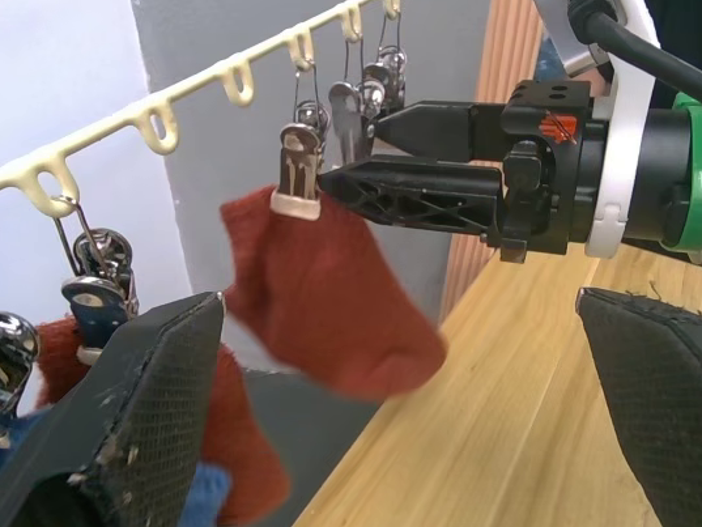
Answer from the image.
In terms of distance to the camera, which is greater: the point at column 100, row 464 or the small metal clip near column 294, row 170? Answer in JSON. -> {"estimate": "small metal clip near column 294, row 170"}
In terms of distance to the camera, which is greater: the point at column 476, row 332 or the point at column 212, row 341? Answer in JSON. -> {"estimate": "point at column 476, row 332"}
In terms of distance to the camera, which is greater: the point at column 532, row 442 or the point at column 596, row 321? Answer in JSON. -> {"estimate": "point at column 532, row 442"}
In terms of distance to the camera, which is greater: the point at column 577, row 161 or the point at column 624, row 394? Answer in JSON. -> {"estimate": "point at column 577, row 161"}
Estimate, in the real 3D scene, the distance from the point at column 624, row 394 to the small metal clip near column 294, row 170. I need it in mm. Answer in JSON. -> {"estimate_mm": 145}
